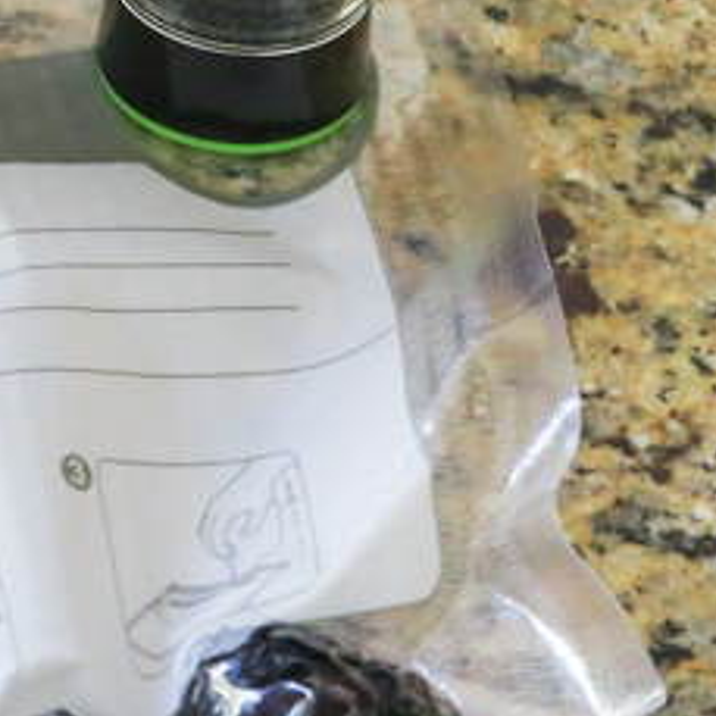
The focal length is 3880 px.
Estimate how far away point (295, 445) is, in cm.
48.2
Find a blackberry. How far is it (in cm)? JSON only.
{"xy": [332, 695], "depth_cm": 44.9}
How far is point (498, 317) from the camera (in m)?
0.494
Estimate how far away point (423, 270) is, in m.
0.497
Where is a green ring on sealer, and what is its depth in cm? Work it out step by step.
Position in the image: (214, 142)
Edge pixels: (110, 101), (332, 136)
Size in pixels = sqrt((332 - 110)^2 + (136 - 101)^2) = 225 px
Real size: about 2.9 cm
Depth = focal length * real size / size in pixels = 3880 * 2.9 / 225 = 50.0 cm
